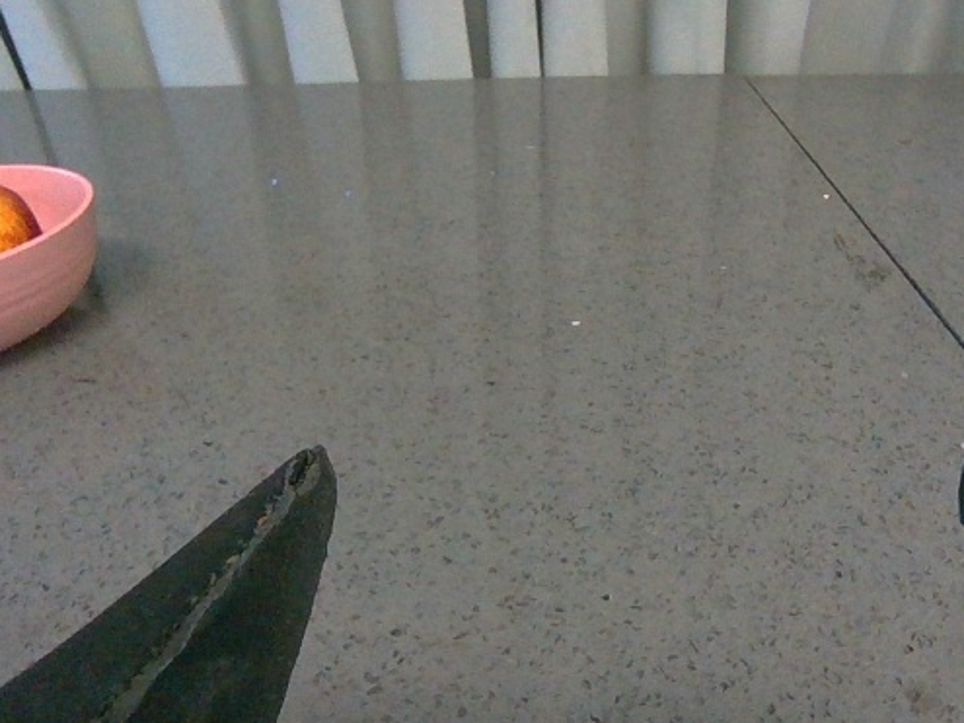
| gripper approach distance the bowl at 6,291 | 19 cm. |
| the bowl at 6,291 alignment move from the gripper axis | Left 23 cm; down 8 cm. |
